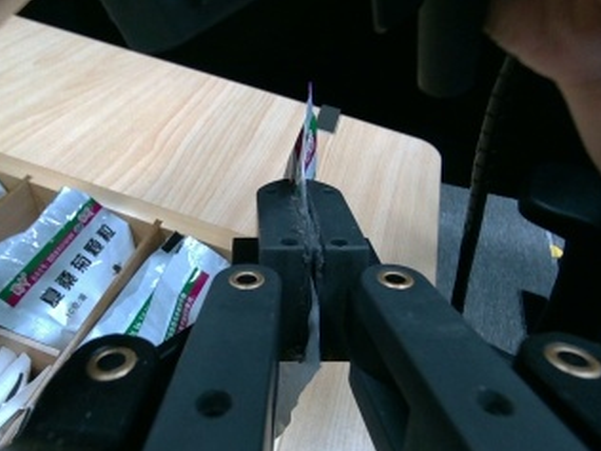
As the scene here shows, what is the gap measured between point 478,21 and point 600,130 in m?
0.08

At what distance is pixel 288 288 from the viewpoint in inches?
3.39

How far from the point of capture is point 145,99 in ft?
1.25

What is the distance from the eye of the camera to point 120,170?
0.31 meters

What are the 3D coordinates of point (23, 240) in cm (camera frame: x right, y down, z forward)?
(-11.3, 0.6, 15.9)

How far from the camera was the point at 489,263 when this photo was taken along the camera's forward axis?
1298 mm

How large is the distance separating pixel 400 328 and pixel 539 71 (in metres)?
0.15

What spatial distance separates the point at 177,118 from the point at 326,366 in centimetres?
25.6

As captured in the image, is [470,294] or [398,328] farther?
[470,294]

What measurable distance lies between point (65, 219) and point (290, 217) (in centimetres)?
12.2

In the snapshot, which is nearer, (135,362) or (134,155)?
(135,362)

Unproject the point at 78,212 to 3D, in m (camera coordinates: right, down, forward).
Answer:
(-0.099, -0.006, 0.176)

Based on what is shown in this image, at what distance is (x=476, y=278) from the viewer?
1.24 metres

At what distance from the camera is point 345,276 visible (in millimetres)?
87

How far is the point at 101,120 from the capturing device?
1.137 ft

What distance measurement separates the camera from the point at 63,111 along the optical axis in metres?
0.34

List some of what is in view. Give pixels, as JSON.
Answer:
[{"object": "silver sachet", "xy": [307, 141]}]

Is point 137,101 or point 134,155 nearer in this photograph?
point 134,155
